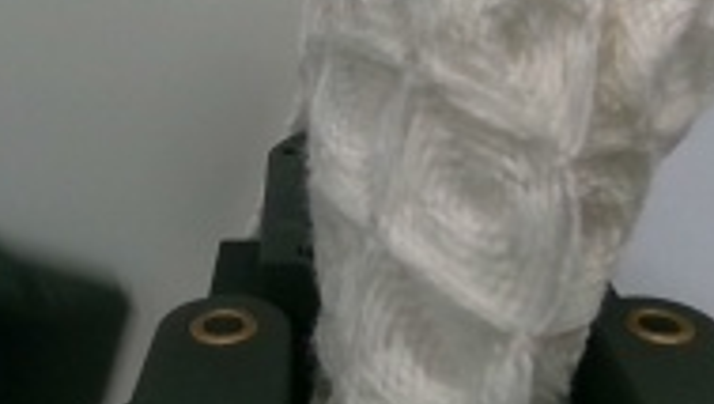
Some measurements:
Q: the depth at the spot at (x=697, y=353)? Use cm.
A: 7.4
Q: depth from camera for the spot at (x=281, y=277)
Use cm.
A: 8.7
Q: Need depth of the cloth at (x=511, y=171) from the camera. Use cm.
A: 6.6
